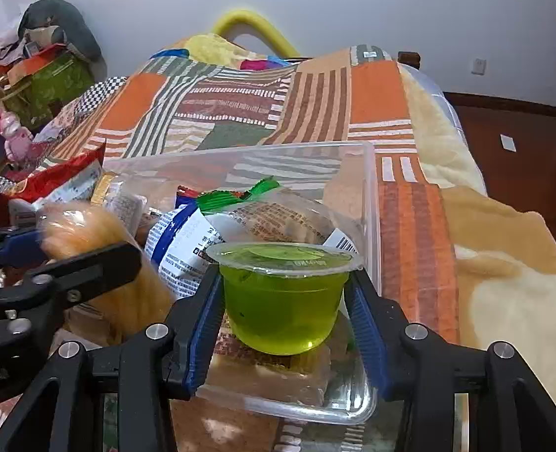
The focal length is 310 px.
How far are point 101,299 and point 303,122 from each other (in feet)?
1.431

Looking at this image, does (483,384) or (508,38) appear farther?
(508,38)

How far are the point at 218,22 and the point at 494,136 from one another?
1.486 metres

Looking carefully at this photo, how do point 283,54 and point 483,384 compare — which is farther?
point 283,54

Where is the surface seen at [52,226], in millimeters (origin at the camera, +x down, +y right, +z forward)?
(3, -105, 114)

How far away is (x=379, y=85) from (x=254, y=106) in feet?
0.746

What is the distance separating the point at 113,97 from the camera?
0.624 meters

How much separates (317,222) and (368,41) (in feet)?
4.846

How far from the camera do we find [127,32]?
4.182 feet

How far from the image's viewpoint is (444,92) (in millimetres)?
1381

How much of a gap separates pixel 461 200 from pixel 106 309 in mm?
261

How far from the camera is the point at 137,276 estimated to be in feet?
0.435

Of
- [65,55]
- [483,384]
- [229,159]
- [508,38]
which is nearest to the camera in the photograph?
[483,384]

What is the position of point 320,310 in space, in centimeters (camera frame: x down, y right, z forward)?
(3.0, 1.5, 10.3)

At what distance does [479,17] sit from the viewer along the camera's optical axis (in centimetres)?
100.9

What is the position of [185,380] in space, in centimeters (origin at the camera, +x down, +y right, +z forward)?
(3.8, -2.3, 6.6)

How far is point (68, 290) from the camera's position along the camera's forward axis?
0.087 metres

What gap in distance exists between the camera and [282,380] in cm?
11.3

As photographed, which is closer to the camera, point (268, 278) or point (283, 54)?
point (268, 278)

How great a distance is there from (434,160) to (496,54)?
148.4cm

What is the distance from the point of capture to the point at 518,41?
103.3 cm

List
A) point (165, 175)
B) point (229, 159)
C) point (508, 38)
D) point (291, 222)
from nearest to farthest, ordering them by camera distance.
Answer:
1. point (291, 222)
2. point (229, 159)
3. point (165, 175)
4. point (508, 38)

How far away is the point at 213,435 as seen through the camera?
0.146 metres
